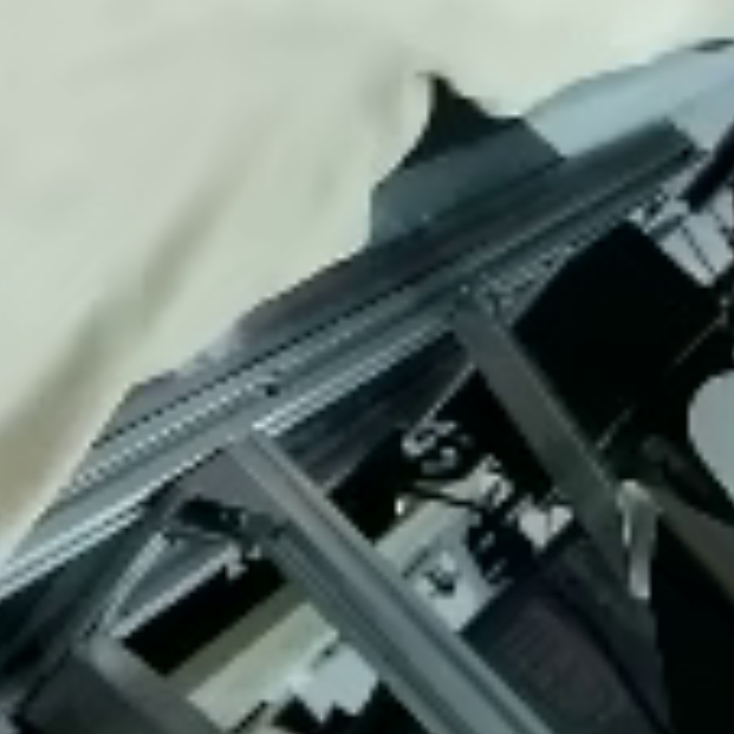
> Tell me how far into the scene pixel (503,302) sits, measured from the camera. Report lengths in m.
0.728 meters
> the camera and pixel (412,672) more than 0.22 meters apart?
yes
> What is the true 3D distance from pixel (717,120) to pixel (672,483) in m?
0.337 meters
> How far from pixel (412,672) is pixel (561,120) in m?
0.264 meters
> In terms of depth, which comes first from the camera: pixel (561,120) or pixel (302,341)?
pixel (302,341)
> Tell me if pixel (717,120) is beyond 2.5 meters from the camera.
no
> Find the distance between pixel (503,302) and pixel (302,341). Report lengths in m.
0.206 meters
